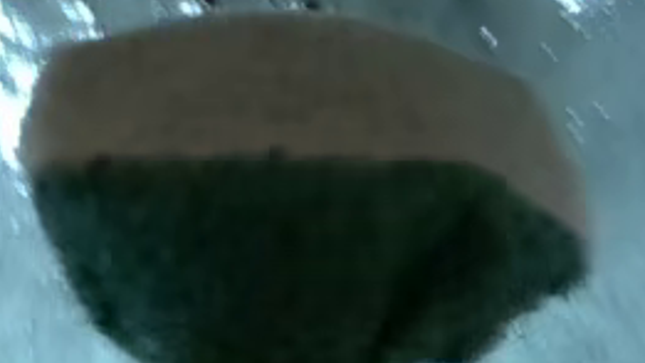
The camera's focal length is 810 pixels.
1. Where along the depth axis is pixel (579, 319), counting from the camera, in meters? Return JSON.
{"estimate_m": 0.152}
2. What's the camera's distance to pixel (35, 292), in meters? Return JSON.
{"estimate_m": 0.154}
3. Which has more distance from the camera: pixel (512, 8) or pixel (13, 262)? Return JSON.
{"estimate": "pixel (13, 262)"}
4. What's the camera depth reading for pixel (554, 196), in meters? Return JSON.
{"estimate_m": 0.136}
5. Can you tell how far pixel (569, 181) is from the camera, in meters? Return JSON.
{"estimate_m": 0.135}
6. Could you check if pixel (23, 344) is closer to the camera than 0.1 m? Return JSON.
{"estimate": false}
